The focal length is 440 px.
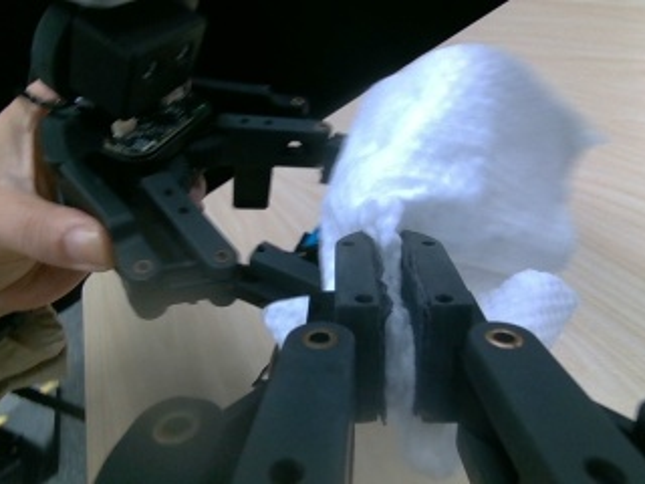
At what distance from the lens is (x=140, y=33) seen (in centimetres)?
13.9

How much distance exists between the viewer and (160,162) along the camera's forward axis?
0.16 m

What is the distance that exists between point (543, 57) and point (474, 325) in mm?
418

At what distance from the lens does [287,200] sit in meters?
0.40

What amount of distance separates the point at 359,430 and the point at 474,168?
0.16 m

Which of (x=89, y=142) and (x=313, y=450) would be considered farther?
(x=89, y=142)

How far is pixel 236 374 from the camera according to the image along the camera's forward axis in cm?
28.6

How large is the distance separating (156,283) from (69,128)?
74mm

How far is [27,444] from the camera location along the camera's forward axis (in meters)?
1.29

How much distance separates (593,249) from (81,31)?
0.26m

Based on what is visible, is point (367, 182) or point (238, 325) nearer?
point (367, 182)

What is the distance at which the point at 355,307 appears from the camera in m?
0.08

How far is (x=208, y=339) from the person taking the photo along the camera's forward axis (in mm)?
319

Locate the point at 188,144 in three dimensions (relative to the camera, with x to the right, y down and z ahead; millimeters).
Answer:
(-53, -39, 176)

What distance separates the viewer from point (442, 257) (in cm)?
9.1

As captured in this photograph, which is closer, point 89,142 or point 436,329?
point 436,329

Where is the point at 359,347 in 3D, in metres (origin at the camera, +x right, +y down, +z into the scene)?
(0.007, 0.019, 0.077)

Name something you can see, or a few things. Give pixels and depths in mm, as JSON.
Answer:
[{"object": "crumpled white cloth wipe", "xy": [464, 172], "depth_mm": 126}]
